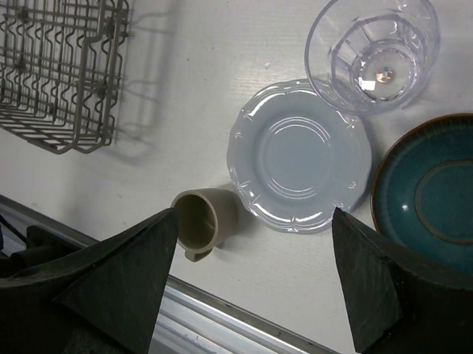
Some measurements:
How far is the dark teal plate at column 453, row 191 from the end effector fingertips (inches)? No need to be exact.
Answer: 8 inches.
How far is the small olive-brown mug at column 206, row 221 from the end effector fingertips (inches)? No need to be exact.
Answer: 9 inches.
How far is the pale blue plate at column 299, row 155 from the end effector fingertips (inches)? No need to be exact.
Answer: 7 inches.
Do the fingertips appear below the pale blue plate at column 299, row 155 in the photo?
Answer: Yes.
